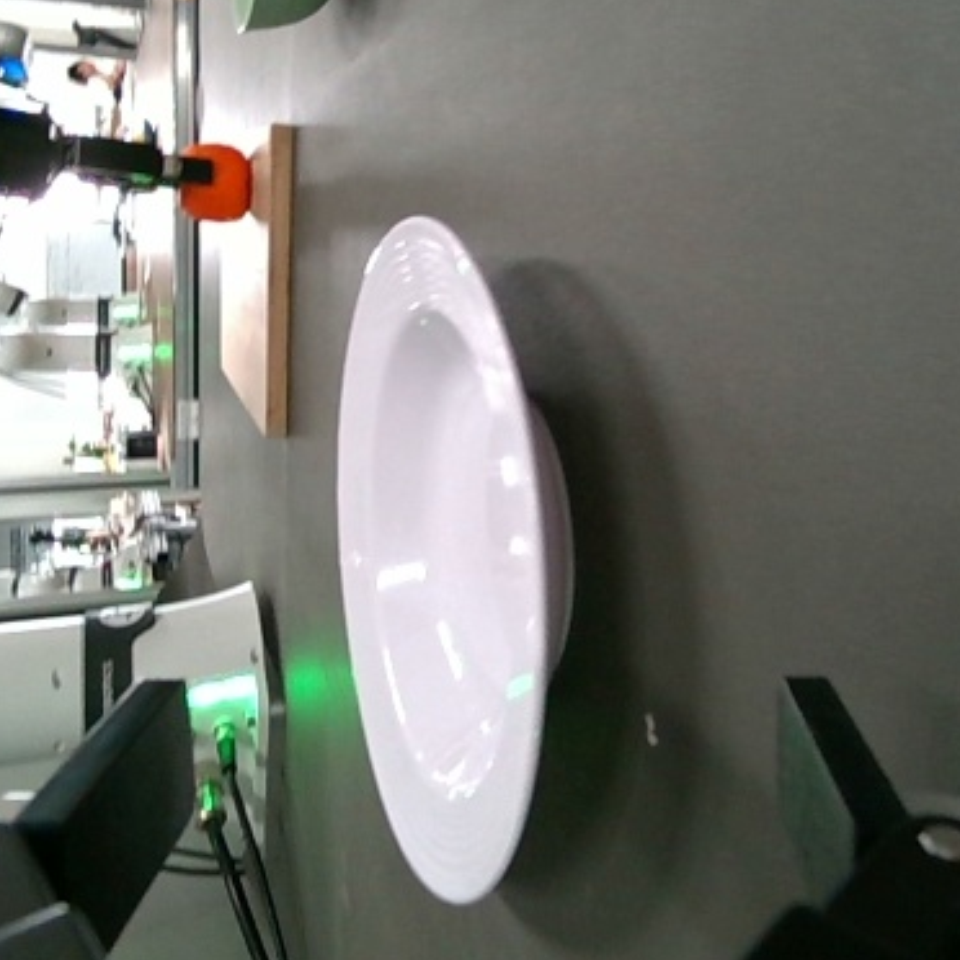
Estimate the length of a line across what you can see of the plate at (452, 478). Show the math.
Actual size: about 19.6 cm
Edge pixels: (454, 233), (454, 901)
Size in pixels = 901 - 233 = 668 px
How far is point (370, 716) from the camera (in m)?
0.392
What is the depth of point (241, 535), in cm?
100.4
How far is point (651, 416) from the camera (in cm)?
25.7
